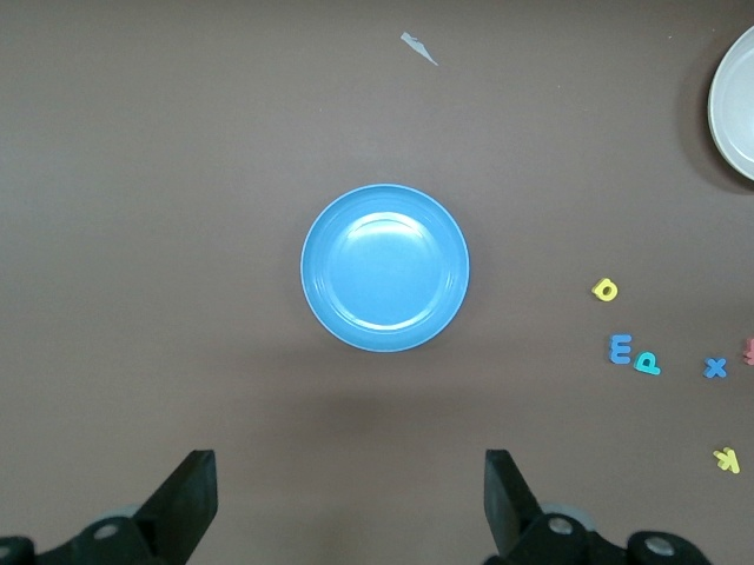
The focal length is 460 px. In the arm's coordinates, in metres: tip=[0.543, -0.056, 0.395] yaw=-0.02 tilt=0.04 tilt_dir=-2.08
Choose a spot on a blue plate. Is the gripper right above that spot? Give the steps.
Blue plate: pixel (384, 270)
Where the gripper would land: (379, 297)
Gap right in the picture: about 0.007 m
Gap up in the picture: about 0.033 m
Picture right, in the arm's axes = (cos(yaw), sin(yaw)) = (cos(-0.02), sin(-0.02)) = (1.000, -0.020)
Picture up, in the arm's axes = (-sin(yaw), cos(yaw)) = (0.020, 1.000)
Move = gap right * picture right + gap up * picture up = 0.007 * (1.000, -0.020) + 0.033 * (0.020, 1.000) = (0.008, 0.033) m
New position = tip + move = (0.543, -0.056) + (0.008, 0.033) = (0.551, -0.023) m
Length of the move = sqrt(0.008^2 + 0.033^2) = 0.034 m
Lined up (within 0.02 m)? 0.034 >= 0.02, so no
